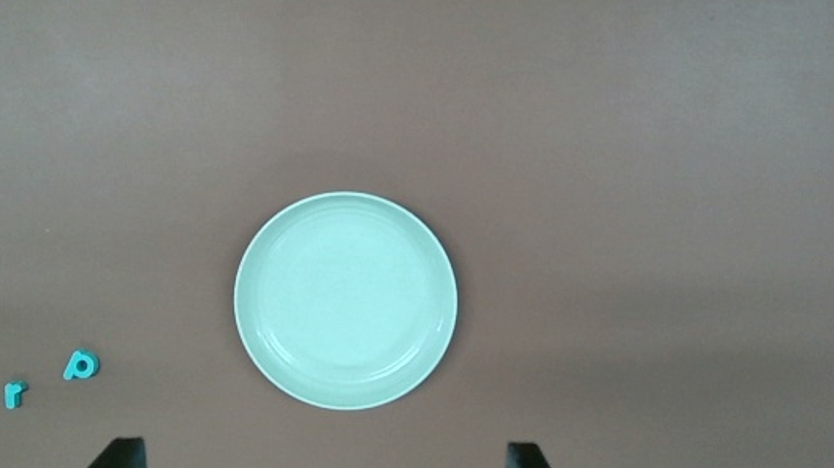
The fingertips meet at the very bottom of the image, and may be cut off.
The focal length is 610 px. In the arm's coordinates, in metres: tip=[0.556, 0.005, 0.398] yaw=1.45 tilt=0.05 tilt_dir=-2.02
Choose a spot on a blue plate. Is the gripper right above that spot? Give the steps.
Blue plate: at (345, 285)
Going straight down, the gripper lands at: (377, 255)
Offset right in the image ≈ -0.030 m
Offset up in the image ≈ -0.028 m
Image right, in the arm's axes = (cos(yaw), sin(yaw)) = (cos(1.45), sin(1.45)) = (0.121, 0.993)
Image up, in the arm's axes = (-sin(yaw), cos(yaw)) = (-0.993, 0.121)
Move = offset right × image right + offset up × image up = -0.030 × (0.121, 0.993) + (-0.028) × (-0.993, 0.121) = (0.024, -0.033) m
Target = tip + move = (0.556, 0.005) + (0.024, -0.033) = (0.580, -0.028) m
Length of the move = √(0.024² + (-0.033)²) = 0.041 m
Lined up (within 0.02 m)? 0.041 ≥ 0.02, so no
